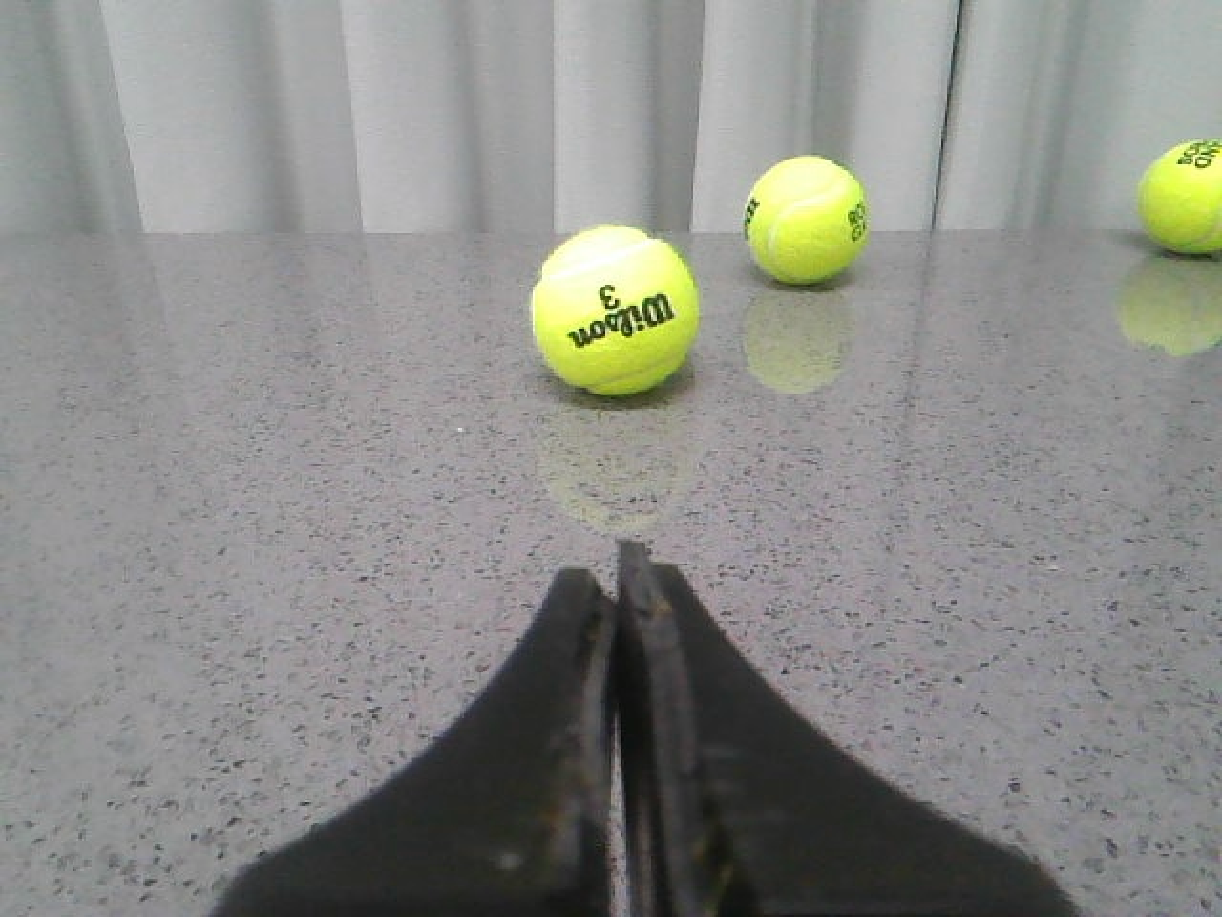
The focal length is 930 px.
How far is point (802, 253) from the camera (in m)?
0.498
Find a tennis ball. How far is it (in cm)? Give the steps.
Position in the image: (617, 312)
Edges: (615, 226), (615, 396)
Size in the image = 396 - 226 = 170 px
True size ≈ 6.8 cm
Distance = focal length * true size / size in the image = 930 * 6.8 / 170 = 37.2 cm
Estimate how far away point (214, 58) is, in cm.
60.9
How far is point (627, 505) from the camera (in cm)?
30.9
